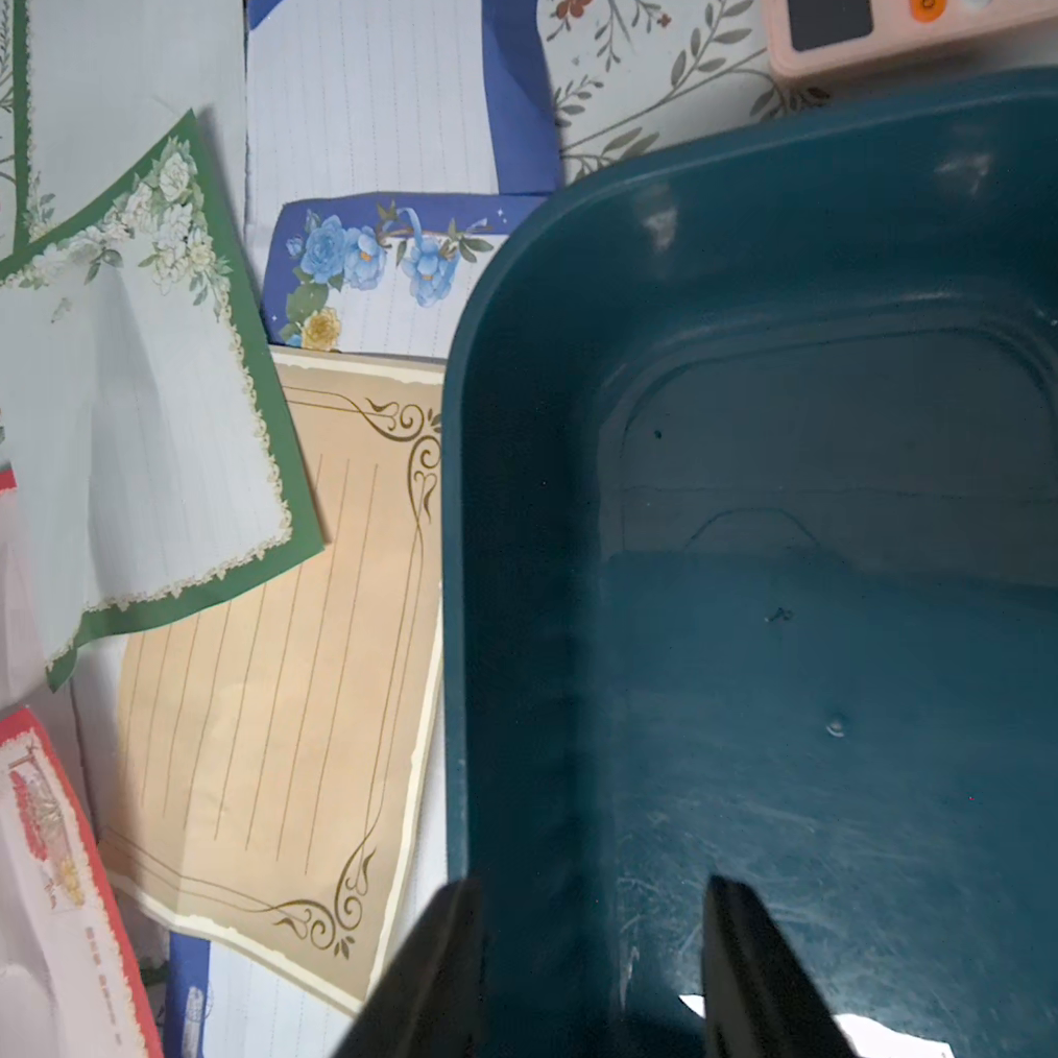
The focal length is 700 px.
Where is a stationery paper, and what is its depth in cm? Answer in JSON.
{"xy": [121, 327], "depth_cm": 27.2}
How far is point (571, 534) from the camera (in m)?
0.201
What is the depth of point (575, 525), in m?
0.203
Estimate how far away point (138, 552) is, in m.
0.257
